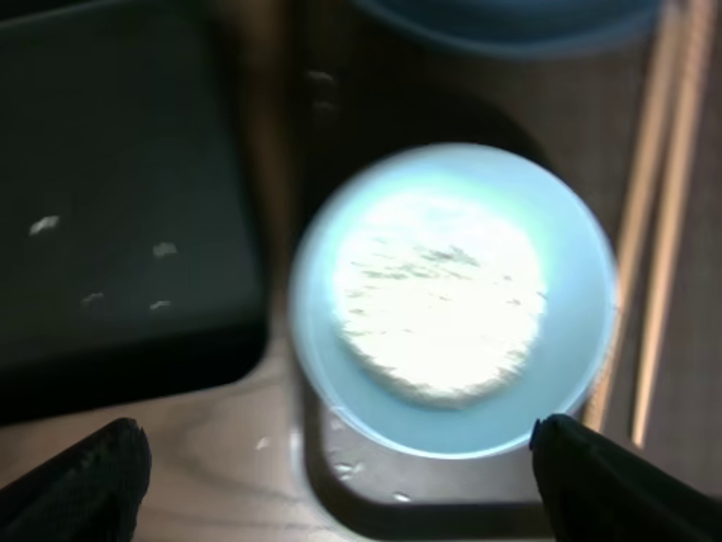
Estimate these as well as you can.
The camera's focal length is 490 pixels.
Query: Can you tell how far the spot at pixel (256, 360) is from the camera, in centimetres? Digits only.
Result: 23
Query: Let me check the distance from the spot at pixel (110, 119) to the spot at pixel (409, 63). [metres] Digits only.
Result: 0.14
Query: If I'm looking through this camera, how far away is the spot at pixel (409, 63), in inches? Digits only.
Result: 9
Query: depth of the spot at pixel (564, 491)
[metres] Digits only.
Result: 0.08
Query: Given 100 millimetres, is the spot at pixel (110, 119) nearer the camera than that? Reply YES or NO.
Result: NO
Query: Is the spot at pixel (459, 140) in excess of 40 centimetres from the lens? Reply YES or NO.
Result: NO
